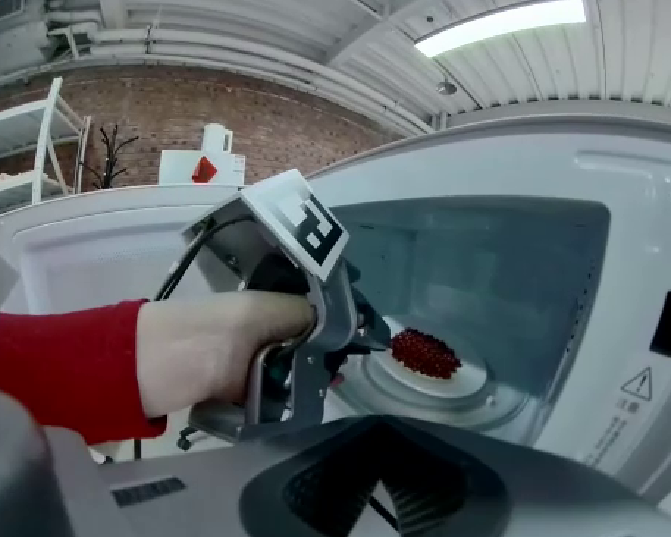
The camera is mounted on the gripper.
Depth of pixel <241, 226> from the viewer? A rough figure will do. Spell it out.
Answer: Thirteen centimetres
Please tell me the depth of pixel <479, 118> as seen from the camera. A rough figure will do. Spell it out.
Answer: Two hundred four centimetres
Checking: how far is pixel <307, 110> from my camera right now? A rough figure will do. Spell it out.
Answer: Two hundred centimetres
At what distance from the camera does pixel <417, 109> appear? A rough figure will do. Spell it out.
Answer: Two hundred thirty-eight centimetres
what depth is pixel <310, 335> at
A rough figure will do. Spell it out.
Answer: Twelve centimetres
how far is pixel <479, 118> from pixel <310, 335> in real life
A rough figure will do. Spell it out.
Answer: Three hundred nine centimetres
